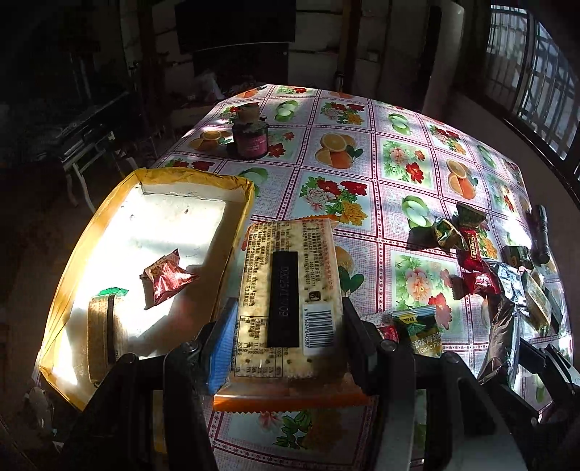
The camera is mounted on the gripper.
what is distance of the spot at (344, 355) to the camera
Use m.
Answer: 0.091m
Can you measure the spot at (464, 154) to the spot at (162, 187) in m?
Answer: 0.578m
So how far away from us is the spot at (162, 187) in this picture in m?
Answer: 0.273m
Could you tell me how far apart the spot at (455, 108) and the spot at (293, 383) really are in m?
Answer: 2.254m
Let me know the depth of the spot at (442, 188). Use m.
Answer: 0.315m
